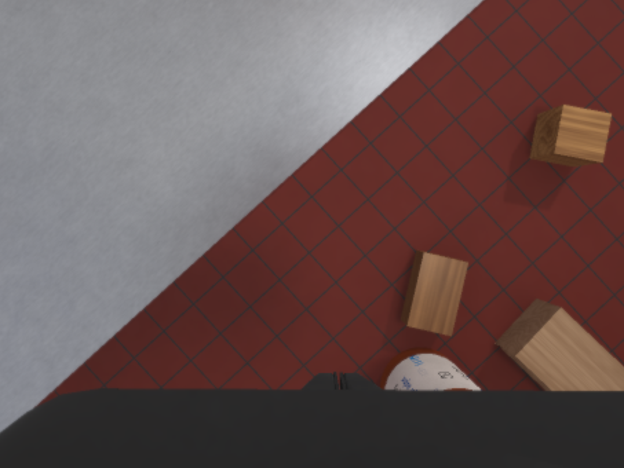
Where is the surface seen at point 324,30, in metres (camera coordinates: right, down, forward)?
(0.028, -0.456, 1.055)

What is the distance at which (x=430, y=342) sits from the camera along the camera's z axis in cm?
34.4

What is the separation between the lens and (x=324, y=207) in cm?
33.5

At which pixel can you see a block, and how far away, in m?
[434, 292], 0.323 m

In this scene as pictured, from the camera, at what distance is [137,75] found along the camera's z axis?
3.419 feet

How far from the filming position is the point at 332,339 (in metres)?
0.341

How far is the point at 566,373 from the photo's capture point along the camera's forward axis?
0.317m

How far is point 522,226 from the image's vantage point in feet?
1.123

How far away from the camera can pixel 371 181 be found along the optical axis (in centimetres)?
33.6

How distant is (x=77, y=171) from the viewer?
3.439ft

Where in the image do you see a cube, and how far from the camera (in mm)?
(570, 136), 308 mm

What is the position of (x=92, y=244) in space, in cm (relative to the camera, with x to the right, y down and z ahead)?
(-48.8, 2.2, 105.9)

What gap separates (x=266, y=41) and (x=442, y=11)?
0.403 metres
